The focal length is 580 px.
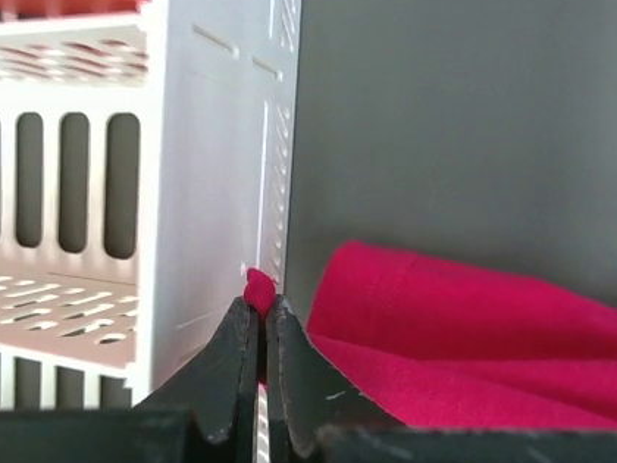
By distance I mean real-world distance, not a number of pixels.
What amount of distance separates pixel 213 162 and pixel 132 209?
0.299 ft

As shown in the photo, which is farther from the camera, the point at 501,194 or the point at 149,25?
the point at 501,194

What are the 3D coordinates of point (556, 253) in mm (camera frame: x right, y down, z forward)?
(76, 7, 184)

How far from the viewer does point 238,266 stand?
0.168 meters

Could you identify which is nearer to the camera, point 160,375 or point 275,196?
point 160,375

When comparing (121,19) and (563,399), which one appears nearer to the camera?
(121,19)

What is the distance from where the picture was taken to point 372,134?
19.7 centimetres

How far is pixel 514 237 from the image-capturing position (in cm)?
18.7

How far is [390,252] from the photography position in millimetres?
196

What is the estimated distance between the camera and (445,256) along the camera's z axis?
19.3 cm

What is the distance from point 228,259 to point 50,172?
116 millimetres

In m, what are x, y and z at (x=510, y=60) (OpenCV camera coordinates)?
(0.062, -0.053, 0.183)

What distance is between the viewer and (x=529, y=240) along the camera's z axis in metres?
0.185

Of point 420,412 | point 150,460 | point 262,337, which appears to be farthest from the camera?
point 420,412

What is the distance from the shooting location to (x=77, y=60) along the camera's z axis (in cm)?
17.0

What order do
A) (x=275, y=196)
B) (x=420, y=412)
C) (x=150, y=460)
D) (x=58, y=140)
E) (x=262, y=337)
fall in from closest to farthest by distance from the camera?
(x=150, y=460)
(x=262, y=337)
(x=420, y=412)
(x=275, y=196)
(x=58, y=140)

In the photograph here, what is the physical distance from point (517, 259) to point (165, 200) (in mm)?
117

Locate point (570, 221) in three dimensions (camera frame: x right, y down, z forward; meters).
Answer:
(0.080, -0.003, 0.182)

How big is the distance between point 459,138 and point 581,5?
51 millimetres

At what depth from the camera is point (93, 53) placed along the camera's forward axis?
0.157 m

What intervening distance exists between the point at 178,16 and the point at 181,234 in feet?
0.160

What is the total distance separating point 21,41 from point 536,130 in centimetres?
15.1

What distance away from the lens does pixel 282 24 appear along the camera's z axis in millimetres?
187
